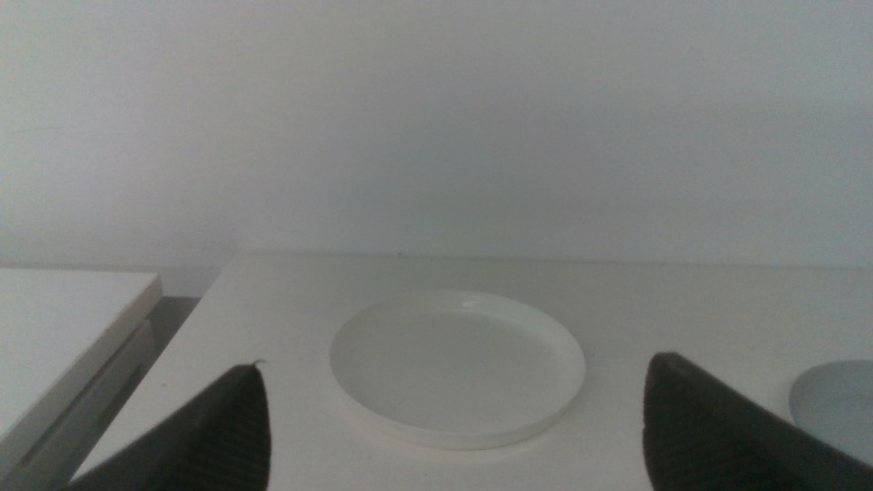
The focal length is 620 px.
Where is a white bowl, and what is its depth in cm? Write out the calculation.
Pixel: (457, 367)
Edges: (332, 370), (584, 370)
Size in the image = 584 - 332 = 252 px
Physical size ~ 18.7 cm
Depth = focal length * physical size / size in the image = 620 * 18.7 / 252 = 46.0 cm
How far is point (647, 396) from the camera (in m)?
0.12
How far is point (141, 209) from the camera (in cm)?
64.0
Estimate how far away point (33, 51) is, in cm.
57.2
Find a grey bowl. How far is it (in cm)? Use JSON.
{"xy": [839, 401], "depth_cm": 44.1}
